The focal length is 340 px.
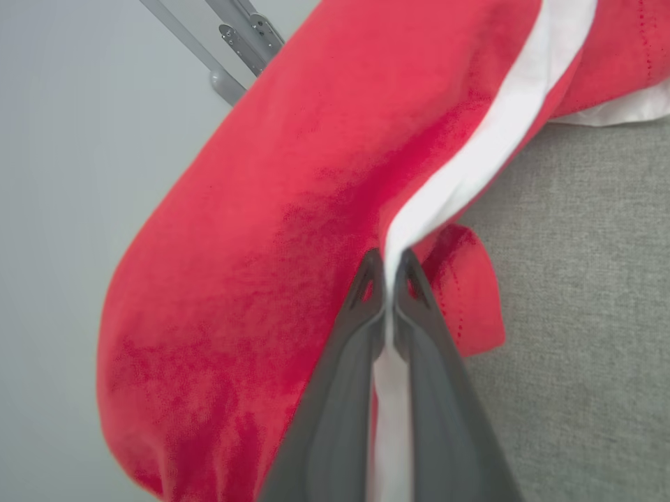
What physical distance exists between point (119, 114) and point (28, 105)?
0.285 feet

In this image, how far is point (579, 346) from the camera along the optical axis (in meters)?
0.092

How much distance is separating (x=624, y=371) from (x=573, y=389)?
0.015 m

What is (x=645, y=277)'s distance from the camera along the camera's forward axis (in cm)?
8.8

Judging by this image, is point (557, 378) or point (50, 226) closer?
point (557, 378)

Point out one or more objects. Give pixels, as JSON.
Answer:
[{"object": "garment", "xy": [294, 210]}]

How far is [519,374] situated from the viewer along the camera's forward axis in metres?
0.098

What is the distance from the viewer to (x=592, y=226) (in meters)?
0.100

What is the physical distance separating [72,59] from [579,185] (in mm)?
482

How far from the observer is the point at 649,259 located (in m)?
0.089

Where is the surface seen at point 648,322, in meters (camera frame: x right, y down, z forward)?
(0.088, 0.021, 0.085)

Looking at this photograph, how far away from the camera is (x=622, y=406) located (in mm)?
83

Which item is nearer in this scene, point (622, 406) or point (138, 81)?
point (622, 406)

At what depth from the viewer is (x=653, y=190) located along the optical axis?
0.306 ft

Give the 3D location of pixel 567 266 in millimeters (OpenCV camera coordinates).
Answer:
(74, 5, 100)

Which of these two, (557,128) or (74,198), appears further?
(74,198)

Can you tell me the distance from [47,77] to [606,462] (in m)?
0.507

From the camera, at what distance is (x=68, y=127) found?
0.371 metres
